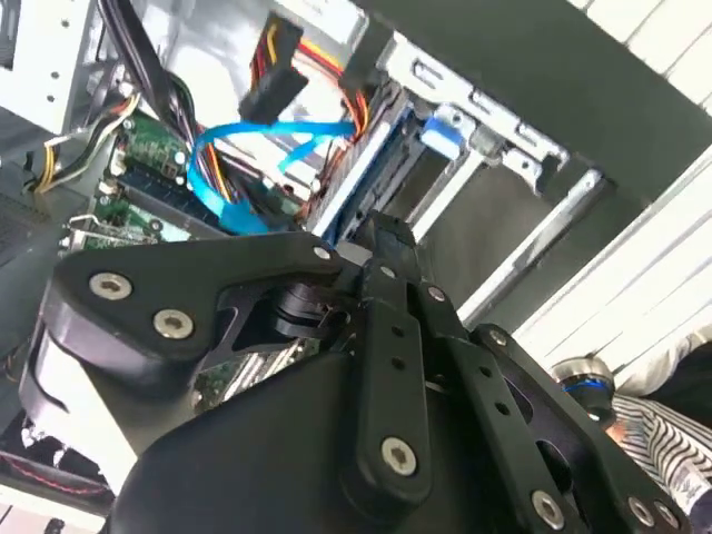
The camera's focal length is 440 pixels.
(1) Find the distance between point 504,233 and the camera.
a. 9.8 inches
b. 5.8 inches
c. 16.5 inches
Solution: a.
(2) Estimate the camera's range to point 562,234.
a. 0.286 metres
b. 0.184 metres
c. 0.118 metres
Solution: b.
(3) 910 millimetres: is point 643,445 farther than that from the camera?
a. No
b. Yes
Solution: a.
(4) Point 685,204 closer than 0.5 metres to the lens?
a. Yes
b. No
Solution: a.
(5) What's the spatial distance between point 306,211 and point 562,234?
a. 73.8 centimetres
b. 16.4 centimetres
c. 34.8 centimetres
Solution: b.
